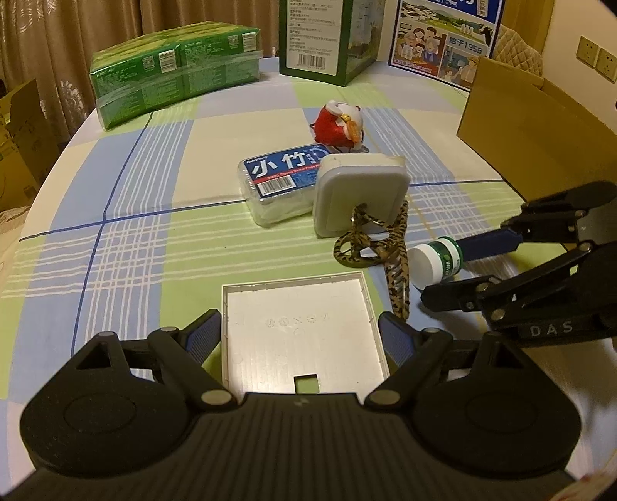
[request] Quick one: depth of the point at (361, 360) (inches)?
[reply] It's about 5.6 inches away.
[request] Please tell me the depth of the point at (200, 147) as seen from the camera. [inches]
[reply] I'd estimate 11.7 inches.
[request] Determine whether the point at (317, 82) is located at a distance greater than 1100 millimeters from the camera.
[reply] no
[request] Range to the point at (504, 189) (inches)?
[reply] That's 11.2 inches.
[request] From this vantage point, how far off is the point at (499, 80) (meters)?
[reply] I'd say 0.244 meters.
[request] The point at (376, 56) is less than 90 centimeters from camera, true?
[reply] yes
